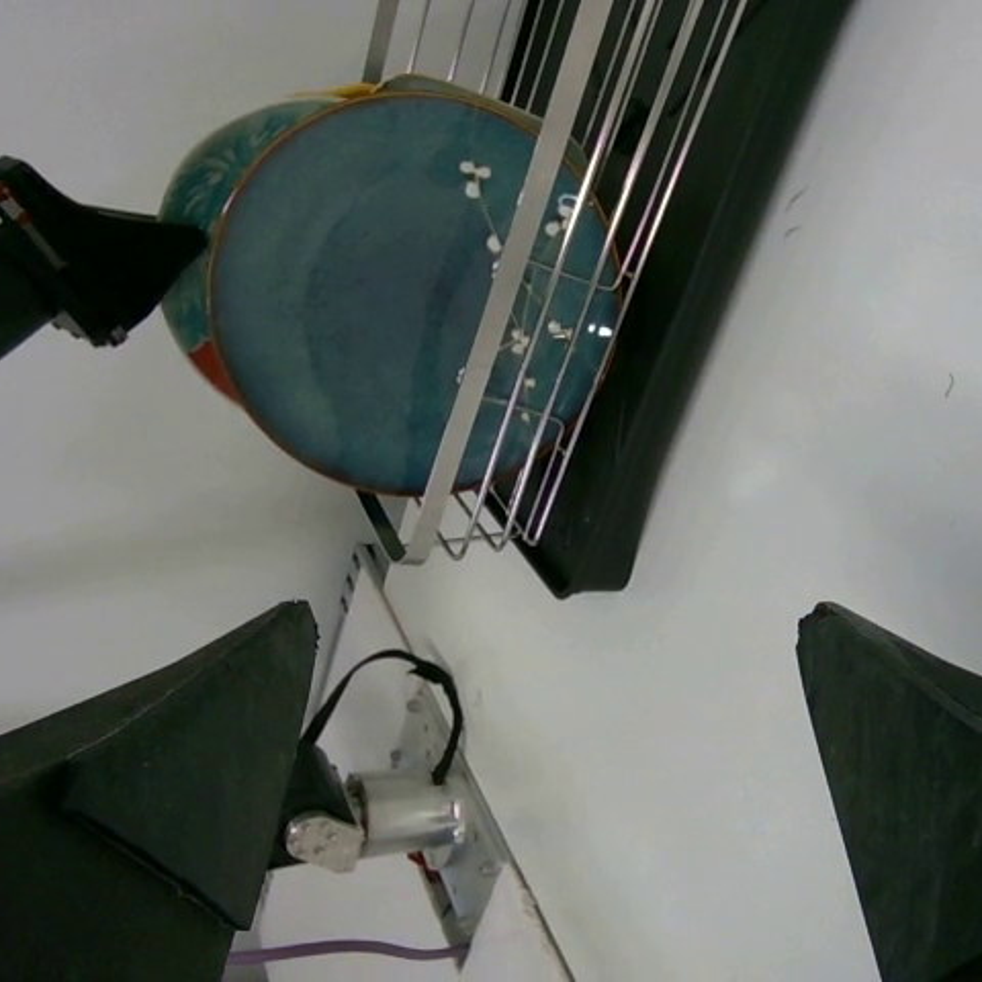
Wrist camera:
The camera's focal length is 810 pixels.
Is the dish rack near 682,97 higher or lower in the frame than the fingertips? higher
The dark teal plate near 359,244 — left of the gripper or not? yep
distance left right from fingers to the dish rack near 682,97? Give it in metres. right 0.06 m
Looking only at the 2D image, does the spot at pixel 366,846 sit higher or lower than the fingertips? lower
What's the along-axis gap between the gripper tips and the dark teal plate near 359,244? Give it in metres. 0.27 m
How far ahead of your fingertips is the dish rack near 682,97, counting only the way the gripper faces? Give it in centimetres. 35 cm
